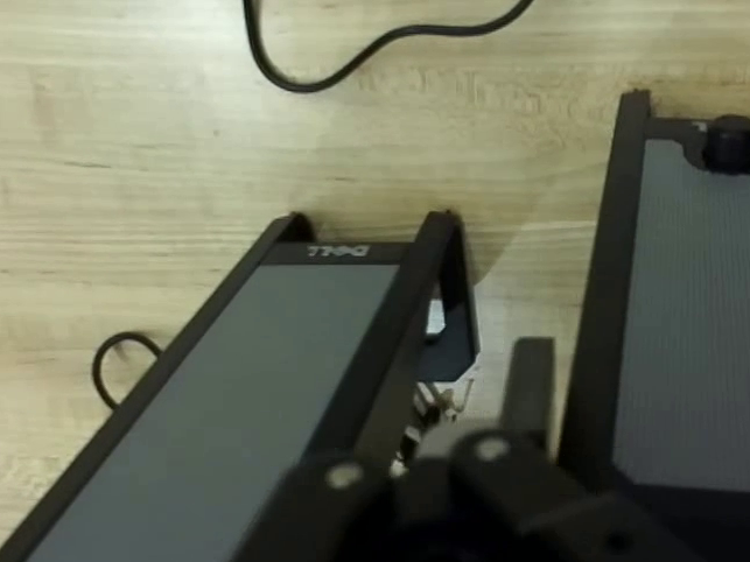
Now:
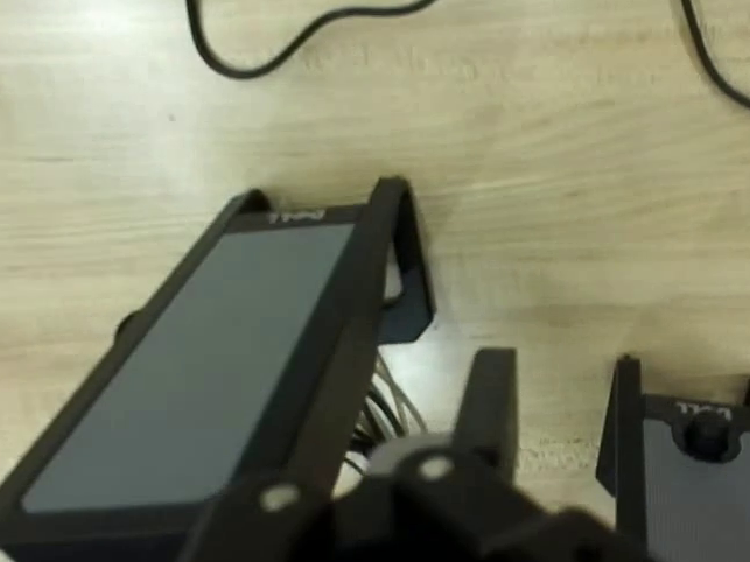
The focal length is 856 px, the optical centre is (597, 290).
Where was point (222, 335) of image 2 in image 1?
[245, 393]
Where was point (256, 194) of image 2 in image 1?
[298, 218]
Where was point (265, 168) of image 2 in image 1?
[310, 191]
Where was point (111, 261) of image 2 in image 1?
[146, 273]
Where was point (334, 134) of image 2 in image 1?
[385, 161]
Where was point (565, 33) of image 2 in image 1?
[641, 72]
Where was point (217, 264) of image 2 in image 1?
[249, 302]
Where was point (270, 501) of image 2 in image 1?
on the gripper
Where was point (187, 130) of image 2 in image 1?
[232, 145]
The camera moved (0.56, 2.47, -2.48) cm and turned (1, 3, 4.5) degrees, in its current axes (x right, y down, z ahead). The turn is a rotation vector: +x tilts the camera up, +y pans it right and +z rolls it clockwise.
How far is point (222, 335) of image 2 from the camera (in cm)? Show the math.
Same point in image 1: (245, 393)
Lens distortion: small
Without the rotation = (245, 393) rotated by (-1, -3, -4.5) degrees = (201, 441)
Shift in y = 441 − 335 = 106 px
Pixels from centre = 441 − 290 = 151 px
Depth = (focal length × move down − pixels from centre × move ahead) ÷ shift = (856 × 2.47 − 151 × (-2.48)) ÷ 106 = (2114.32 − (-374.48)) ÷ 106 = 2488.8 ÷ 106 = 23.5 cm
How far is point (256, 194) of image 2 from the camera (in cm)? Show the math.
Same point in image 1: (298, 218)
Lens distortion: small
Without the rotation = (298, 218) rotated by (-1, -3, -4.5) degrees = (243, 258)
Shift in y = 258 − 194 = 64 px
Pixels from centre = 258 − 290 = -32 px
Depth = (focal length × move down − pixels from centre × move ahead) ÷ shift = (856 × 2.47 − (-32) × (-2.48)) ÷ 64 = (2114.32 − 79.36) ÷ 64 = 2034.96 ÷ 64 = 31.8 cm
